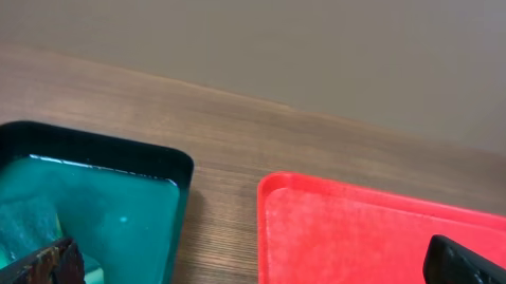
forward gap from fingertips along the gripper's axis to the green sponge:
11 cm
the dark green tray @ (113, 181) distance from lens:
34 cm
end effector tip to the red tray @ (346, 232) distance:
30 cm
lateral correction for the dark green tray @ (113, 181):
left
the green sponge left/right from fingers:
17 cm to the left
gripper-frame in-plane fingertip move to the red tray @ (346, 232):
10 cm to the right and 18 cm down
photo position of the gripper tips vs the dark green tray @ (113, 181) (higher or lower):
lower
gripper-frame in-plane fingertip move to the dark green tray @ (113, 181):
14 cm to the left and 12 cm down
